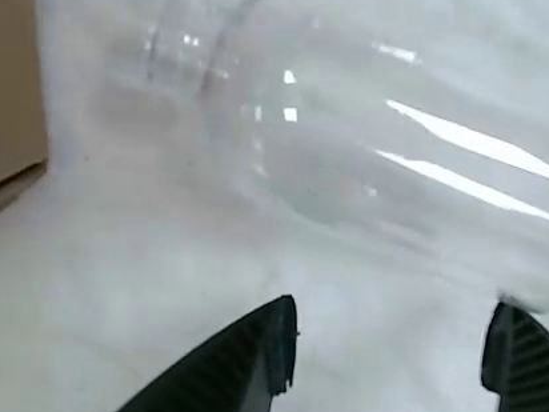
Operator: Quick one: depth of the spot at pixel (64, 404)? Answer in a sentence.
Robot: The spot at pixel (64, 404) sits 16.5 centimeters from the camera.
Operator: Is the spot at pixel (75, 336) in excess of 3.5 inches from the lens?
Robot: Yes.
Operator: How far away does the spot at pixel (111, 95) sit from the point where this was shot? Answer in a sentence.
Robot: The distance from the camera to the spot at pixel (111, 95) is 13.8 centimeters.
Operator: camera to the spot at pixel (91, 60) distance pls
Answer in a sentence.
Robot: The camera sees the spot at pixel (91, 60) at a depth of 13.7 centimeters.
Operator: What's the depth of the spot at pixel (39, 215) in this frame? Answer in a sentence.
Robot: The spot at pixel (39, 215) is at a depth of 14.9 centimeters.
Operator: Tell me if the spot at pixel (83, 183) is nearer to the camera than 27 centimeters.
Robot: Yes.
